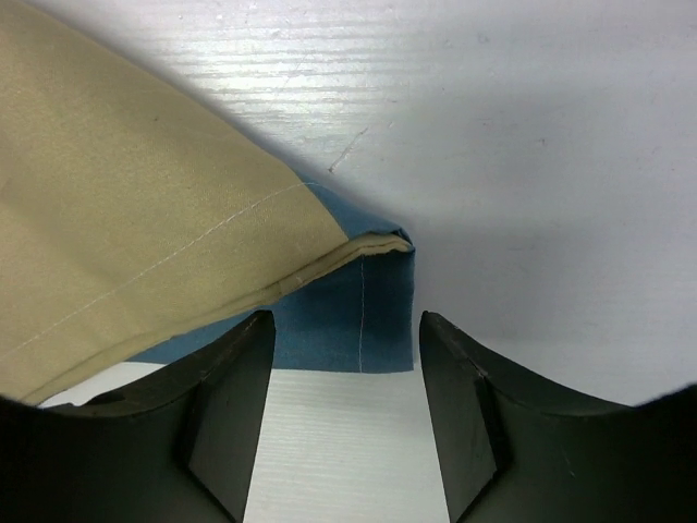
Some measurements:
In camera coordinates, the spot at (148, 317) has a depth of 16 centimetres.
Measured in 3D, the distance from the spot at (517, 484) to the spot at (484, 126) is 12 centimetres.
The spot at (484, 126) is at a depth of 15 centimetres.
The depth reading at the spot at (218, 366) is 9 centimetres.
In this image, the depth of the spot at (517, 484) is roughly 6 centimetres.
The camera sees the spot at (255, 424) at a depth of 12 centimetres.
